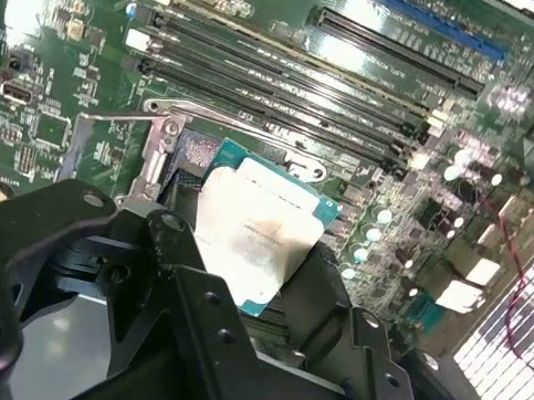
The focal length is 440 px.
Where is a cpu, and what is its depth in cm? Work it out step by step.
Position in the image: (257, 239)
Edge pixels: (198, 200), (300, 263)
Span in pixels = √((300 - 198)² + (263 - 200)²) = 120 px
True span ≈ 4.0 cm
Distance from the camera = focal length · true span / span in pixels = 440 · 4.0 / 120 = 14.7 cm
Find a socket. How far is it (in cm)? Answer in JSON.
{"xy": [194, 154], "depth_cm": 23.0}
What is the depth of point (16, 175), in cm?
23.8
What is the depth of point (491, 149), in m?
0.236
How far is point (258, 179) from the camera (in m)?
0.141
